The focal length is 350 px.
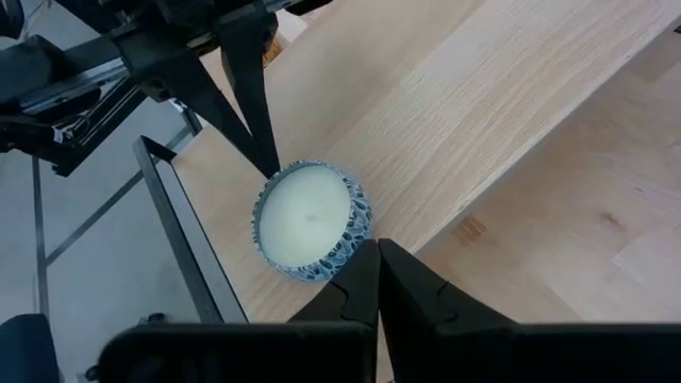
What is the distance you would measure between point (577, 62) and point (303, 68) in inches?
6.74

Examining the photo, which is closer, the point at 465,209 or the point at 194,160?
the point at 465,209

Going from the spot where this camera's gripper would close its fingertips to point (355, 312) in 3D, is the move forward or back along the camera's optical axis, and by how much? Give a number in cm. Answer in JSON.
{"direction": "back", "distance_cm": 4.8}

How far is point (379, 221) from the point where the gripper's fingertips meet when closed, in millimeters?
74

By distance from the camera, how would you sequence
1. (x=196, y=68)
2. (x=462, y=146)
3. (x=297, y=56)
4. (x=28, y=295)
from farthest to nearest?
(x=28, y=295) > (x=297, y=56) > (x=462, y=146) > (x=196, y=68)

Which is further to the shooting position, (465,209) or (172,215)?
(172,215)

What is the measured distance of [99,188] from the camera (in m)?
2.025

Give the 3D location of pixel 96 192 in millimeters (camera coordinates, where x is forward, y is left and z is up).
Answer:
(2027, 1458, 12)

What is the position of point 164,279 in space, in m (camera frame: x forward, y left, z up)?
(1.547, 0.802, -0.385)

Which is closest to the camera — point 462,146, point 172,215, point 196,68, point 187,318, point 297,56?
point 196,68

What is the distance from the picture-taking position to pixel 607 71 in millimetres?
163

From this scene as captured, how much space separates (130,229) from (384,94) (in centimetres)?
193.8

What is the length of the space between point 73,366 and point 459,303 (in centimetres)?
212.2

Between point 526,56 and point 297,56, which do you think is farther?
point 297,56

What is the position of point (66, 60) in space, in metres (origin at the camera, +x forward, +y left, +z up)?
(0.152, 0.123, 0.060)

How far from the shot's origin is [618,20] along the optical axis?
170mm

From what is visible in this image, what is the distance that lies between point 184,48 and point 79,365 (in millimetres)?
2011

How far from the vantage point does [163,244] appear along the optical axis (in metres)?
1.631

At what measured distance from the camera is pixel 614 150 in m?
0.286

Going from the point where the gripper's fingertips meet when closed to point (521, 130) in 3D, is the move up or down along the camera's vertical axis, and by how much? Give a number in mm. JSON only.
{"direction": "up", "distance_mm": 50}

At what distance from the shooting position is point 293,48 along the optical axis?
0.270 m

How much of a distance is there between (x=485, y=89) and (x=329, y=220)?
11.1 cm

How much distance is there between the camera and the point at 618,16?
171 millimetres

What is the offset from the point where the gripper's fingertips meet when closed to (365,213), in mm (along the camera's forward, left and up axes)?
(54, 0, 9)

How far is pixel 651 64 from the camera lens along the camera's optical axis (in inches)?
11.72

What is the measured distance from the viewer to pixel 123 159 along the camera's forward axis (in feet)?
6.660

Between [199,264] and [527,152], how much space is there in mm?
181
